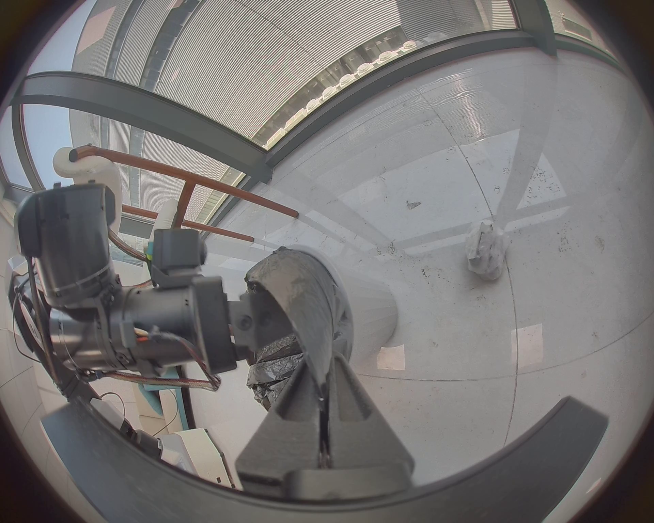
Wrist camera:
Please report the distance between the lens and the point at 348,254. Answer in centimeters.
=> 46.7 cm
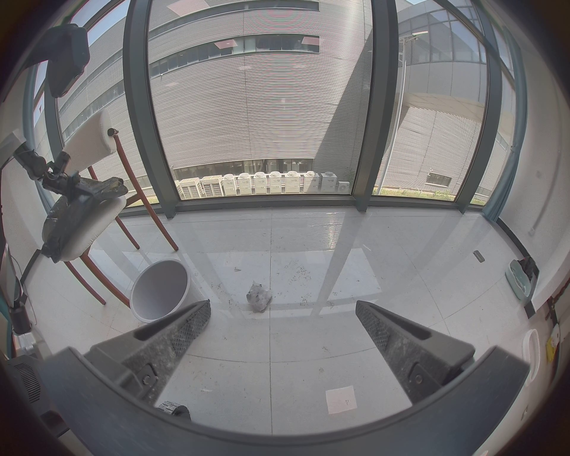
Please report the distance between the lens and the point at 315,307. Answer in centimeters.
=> 52.2 cm
